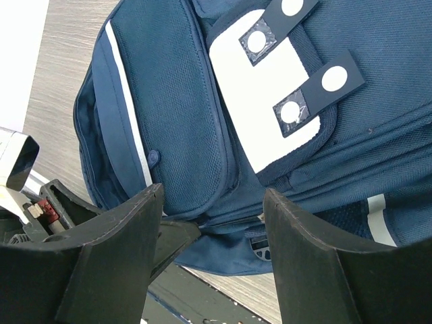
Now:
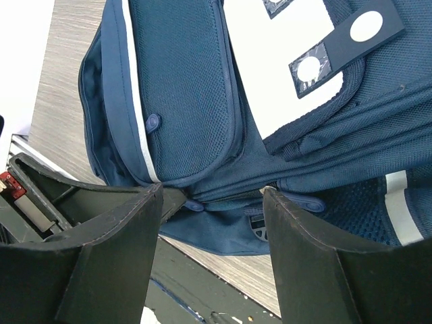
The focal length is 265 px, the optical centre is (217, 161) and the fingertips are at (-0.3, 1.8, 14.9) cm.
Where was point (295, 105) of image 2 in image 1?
[281, 143]
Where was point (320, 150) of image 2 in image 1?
[307, 182]
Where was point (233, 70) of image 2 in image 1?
[221, 113]
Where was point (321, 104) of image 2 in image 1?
[304, 143]
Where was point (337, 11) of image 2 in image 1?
[309, 62]
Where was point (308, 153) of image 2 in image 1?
[297, 184]
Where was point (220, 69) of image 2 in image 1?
[210, 113]
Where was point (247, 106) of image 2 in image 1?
[238, 142]
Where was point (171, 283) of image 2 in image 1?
[164, 292]
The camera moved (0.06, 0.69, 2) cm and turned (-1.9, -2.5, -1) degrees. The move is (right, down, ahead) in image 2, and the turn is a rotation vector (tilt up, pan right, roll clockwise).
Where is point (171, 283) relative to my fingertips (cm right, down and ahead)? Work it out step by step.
Match in image 1: (164, 292)
Lens distortion: small
Without the rotation = (164, 292) rotated by (1.9, 2.5, 1) degrees = (175, 279)
Shift in x = 175 − 171 = 4 px, too small to triangulate
Depth by eye ≈ 34.1 cm
Right of the camera = (x − centre x) × depth / focal length = (171 − 217) × 34.1 / 265 = -5.9 cm
Down from the camera = (y − centre y) × depth / focal length = (283 − 161) × 34.1 / 265 = 15.7 cm
Offset = (right, down, depth) − fingertips = (-5.9, 15.7, 34.1) − (-0.3, 1.8, 14.9) = (-5.6, 13.9, 19.2) cm
Between the fingers? no
